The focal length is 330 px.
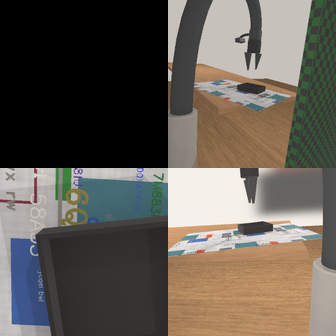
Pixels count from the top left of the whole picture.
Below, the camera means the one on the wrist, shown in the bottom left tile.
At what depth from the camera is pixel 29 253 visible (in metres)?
0.287

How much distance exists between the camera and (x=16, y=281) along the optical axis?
0.963 feet

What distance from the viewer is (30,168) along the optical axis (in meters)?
0.270

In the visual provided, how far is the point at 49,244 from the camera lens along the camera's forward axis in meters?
0.280

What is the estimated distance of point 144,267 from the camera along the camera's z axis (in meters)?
0.279

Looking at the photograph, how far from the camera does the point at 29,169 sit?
271 millimetres

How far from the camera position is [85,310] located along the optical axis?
291 mm

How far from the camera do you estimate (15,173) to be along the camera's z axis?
272 millimetres
